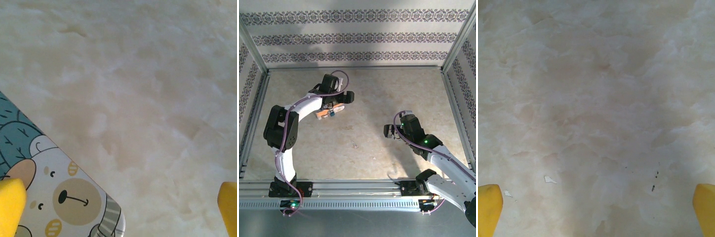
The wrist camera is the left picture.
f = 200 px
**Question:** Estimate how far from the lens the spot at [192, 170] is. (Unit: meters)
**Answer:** 0.206 m

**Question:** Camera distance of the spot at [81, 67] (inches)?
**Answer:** 7.9 in

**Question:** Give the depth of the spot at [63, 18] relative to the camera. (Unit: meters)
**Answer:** 0.209 m

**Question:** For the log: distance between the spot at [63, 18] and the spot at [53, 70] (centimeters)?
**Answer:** 6.3 cm

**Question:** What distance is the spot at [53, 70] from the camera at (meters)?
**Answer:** 0.191 m

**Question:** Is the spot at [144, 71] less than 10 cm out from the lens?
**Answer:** no

